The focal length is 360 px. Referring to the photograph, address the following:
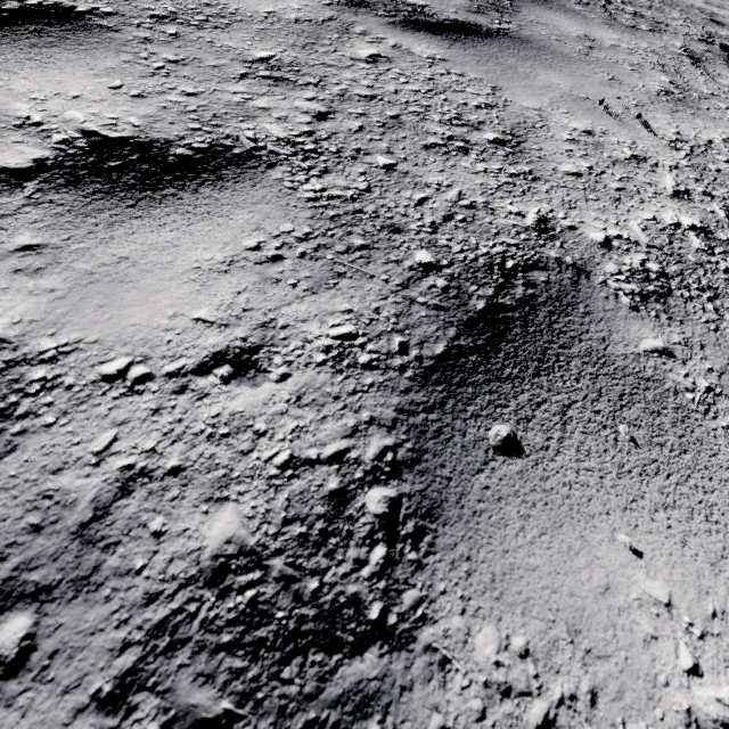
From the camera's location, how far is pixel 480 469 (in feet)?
2.48

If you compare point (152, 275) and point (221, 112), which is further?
point (221, 112)

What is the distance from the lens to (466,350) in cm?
92

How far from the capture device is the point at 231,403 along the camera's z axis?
737 millimetres

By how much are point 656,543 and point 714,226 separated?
1.53 m

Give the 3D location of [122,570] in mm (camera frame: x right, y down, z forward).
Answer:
(-373, 317, 562)

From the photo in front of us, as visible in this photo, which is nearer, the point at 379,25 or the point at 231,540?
the point at 231,540

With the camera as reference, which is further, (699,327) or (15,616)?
(699,327)

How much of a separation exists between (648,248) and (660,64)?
9.20ft

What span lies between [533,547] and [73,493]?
819 mm

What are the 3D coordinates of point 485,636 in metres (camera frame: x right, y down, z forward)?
(0.20, 0.45, 0.60)

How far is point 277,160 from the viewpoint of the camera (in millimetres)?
1227

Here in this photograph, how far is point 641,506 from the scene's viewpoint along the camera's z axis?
78 cm

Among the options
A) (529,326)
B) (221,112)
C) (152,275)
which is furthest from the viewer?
(221,112)

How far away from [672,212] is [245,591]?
6.69ft

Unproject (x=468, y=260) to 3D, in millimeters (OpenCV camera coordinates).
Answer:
(320, -320, 1120)

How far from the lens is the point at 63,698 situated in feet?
1.57

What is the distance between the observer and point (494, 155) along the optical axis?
1531mm

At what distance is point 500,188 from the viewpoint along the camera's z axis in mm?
1391

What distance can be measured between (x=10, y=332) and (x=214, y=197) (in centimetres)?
60

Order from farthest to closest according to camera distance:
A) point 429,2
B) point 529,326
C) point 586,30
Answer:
point 586,30 → point 429,2 → point 529,326

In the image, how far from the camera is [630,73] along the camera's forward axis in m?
2.60

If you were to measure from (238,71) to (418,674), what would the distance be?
80.8 inches
